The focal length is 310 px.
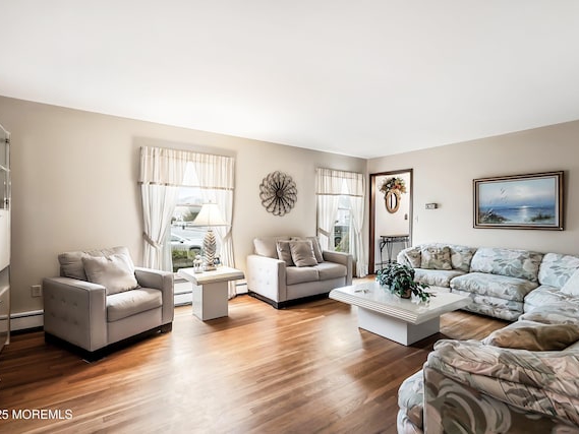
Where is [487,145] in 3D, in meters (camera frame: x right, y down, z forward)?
(3.04, -1.09, 4.66)

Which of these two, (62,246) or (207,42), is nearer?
(207,42)

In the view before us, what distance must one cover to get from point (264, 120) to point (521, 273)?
388 cm

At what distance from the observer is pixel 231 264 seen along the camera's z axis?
4.73 meters

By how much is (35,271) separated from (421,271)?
16.0 ft

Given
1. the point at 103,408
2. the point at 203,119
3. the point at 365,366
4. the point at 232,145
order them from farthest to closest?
the point at 232,145 > the point at 203,119 > the point at 365,366 > the point at 103,408

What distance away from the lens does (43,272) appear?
345 cm

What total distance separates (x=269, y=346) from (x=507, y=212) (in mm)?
3899

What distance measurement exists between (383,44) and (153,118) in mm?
2969

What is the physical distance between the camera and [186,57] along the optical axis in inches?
94.9

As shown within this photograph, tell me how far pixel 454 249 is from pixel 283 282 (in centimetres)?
276

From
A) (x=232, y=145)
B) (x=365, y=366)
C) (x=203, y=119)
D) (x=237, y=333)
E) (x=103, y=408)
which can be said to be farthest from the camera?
(x=232, y=145)

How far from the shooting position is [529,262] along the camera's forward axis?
3.94m

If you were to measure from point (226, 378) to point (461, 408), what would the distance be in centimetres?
180

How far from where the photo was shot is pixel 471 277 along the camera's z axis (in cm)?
403

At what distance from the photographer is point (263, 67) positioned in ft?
8.36

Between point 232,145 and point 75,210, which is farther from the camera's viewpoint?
point 232,145

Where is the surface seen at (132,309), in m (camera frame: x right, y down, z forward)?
(-1.47, 0.87, 2.95)

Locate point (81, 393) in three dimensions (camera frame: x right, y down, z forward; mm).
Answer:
(-1475, 1260, 2242)

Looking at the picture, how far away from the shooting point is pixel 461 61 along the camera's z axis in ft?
7.85

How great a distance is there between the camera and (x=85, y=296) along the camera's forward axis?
8.79 ft

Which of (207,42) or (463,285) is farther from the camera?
(463,285)

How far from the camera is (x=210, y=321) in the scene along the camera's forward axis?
3.70 meters
